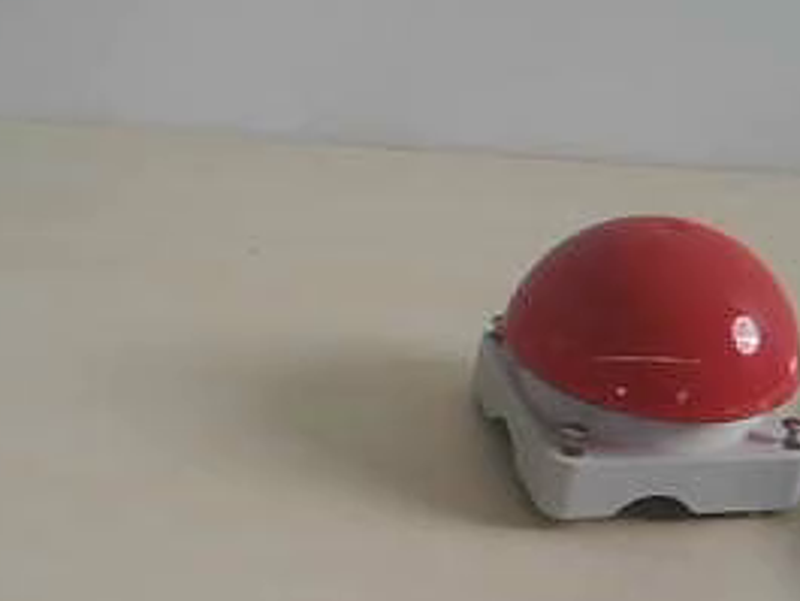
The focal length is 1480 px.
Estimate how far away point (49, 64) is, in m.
0.691
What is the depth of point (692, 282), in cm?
45.1
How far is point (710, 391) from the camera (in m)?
0.442
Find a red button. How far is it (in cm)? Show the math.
Location: (650, 315)
Edge pixels: (505, 320), (795, 320)
Span in pixels = 795 - 505 = 290 px
Physical span ~ 9.0 cm
Depth = focal length * physical span / span in pixels = 1480 * 9.0 / 290 = 45.9 cm
